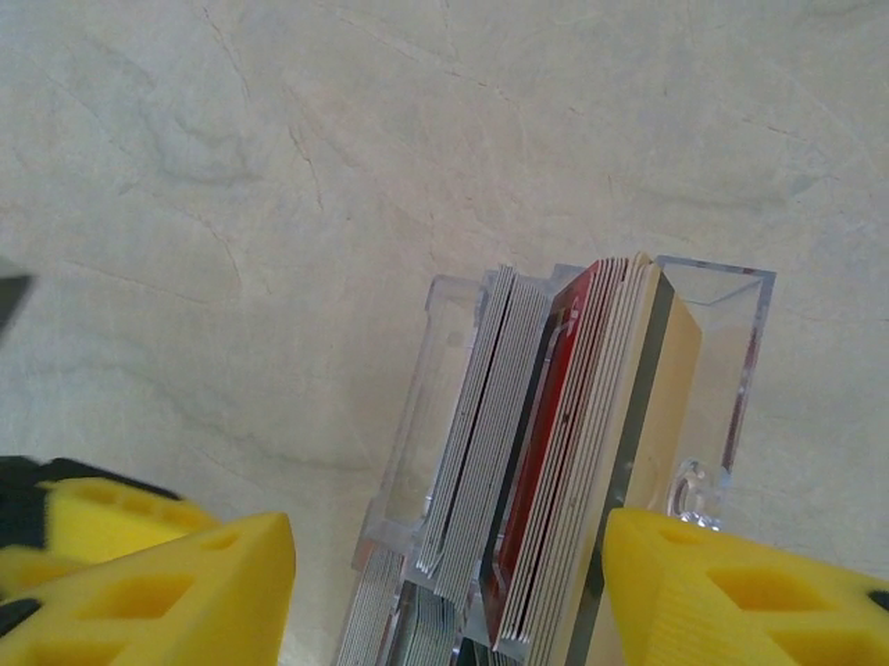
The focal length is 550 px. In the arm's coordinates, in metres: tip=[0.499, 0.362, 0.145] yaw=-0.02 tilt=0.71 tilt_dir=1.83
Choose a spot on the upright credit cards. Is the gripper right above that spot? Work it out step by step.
Upright credit cards: at (556, 416)
Spot straight below the gripper: (490, 513)
Offset right in the image ≈ 0.019 m
Offset up in the image ≈ 0.022 m
Image right, in the arm's axes = (cos(yaw), sin(yaw)) = (cos(-0.02), sin(-0.02)) = (1.000, -0.020)
Image up, in the arm's axes = (-sin(yaw), cos(yaw)) = (0.020, 1.000)
Move = offset right · image right + offset up · image up = 0.019 · (1.000, -0.020) + 0.022 · (0.020, 1.000) = (0.019, 0.022) m
New position = tip + move = (0.499, 0.362) + (0.019, 0.022) = (0.518, 0.384) m
Distance to move = √(0.019² + 0.022²) = 0.029 m
Lined up (within 0.02 m)? 0.029 ≥ 0.02, so no
